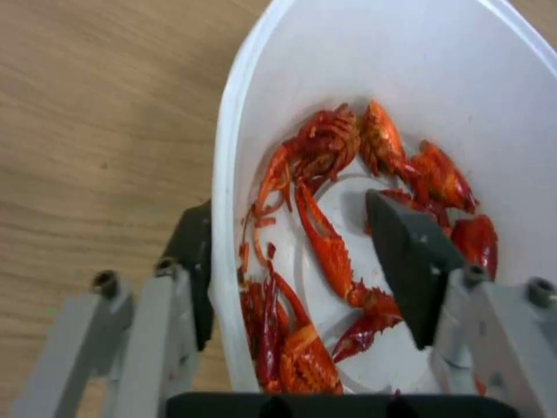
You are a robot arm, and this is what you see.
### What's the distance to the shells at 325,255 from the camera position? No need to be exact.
Roughly 17 centimeters.

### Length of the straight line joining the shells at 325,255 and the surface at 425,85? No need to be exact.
About 11 centimeters apart.

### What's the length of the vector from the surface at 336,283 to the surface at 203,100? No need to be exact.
Straight line: 13 centimeters.

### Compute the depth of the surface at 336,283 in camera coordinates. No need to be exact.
Close to 17 centimeters.

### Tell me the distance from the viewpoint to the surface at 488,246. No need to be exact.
Somewhere near 18 centimeters.

